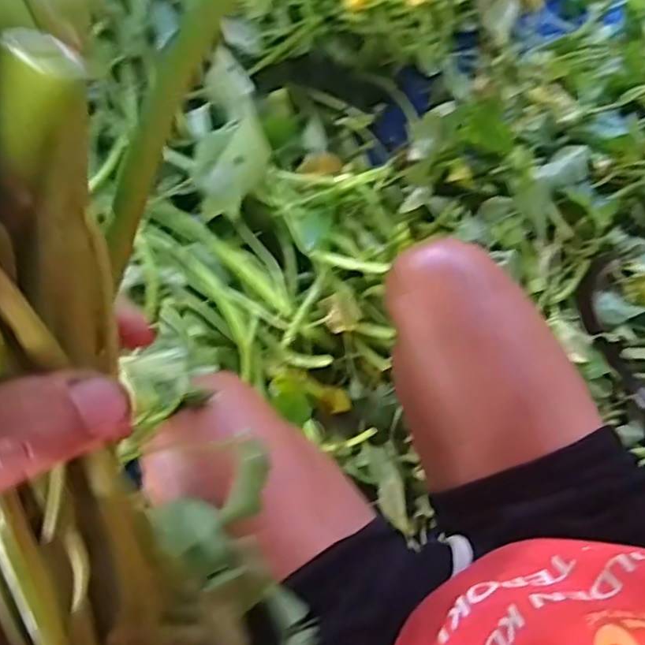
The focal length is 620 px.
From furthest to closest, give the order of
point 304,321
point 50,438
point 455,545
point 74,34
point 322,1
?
point 74,34 > point 322,1 > point 304,321 > point 455,545 > point 50,438

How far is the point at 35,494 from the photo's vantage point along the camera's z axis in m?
0.23

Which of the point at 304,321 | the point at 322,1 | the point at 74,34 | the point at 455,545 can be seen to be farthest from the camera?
the point at 74,34

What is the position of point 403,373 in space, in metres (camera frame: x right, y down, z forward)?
(0.076, 0.048, 0.564)

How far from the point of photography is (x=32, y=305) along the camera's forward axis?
0.662 feet

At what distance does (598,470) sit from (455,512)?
0.13 metres

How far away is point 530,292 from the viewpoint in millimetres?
879

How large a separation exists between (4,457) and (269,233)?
2.492ft

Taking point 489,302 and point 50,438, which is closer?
point 50,438

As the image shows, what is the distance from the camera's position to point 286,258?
2.940ft

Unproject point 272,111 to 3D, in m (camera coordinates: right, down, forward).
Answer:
(-0.066, -0.318, 1.049)

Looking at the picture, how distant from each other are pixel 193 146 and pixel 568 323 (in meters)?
0.60

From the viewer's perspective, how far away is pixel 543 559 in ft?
1.28

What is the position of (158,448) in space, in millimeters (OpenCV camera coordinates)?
(-125, 102, 511)

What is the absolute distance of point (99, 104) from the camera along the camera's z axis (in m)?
1.02

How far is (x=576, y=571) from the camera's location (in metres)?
0.35

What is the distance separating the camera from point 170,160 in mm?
984

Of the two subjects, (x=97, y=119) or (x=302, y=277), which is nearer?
(x=302, y=277)

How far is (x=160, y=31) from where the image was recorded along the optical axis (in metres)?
1.03

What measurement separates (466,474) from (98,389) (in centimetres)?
38.2

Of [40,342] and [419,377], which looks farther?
[419,377]

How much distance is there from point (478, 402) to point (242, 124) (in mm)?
544
